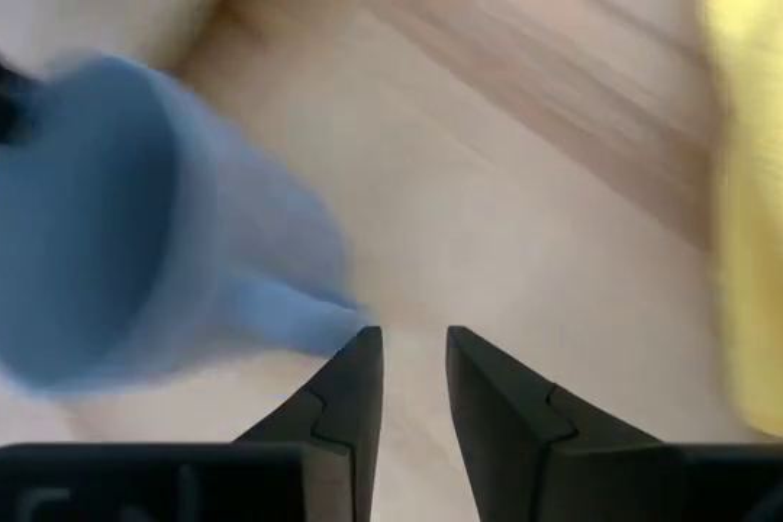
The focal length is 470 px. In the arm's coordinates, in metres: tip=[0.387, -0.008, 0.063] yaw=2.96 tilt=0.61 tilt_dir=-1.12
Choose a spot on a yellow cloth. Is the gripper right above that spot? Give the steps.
Yellow cloth: at (775, 36)
Spot straight below the gripper: (477, 335)
Gap right in the picture ≈ 0.084 m
Gap up in the picture ≈ 0.078 m
Picture right, in the arm's axes = (cos(yaw), sin(yaw)) = (cos(2.96), sin(2.96)) = (-0.984, 0.181)
Picture up, in the arm's axes = (-sin(yaw), cos(yaw)) = (-0.181, -0.984)
Move = gap right * picture right + gap up * picture up = 0.084 * (-0.984, 0.181) + 0.078 * (-0.181, -0.984) = (-0.097, -0.062) m
Goal = tip + move = (0.387, -0.008) + (-0.097, -0.062) = (0.290, -0.070) m
Length of the move = sqrt((-0.097)^2 + (-0.062)^2) = 0.115 m
Lined up (within 0.02 m)? 0.115 >= 0.02, so no
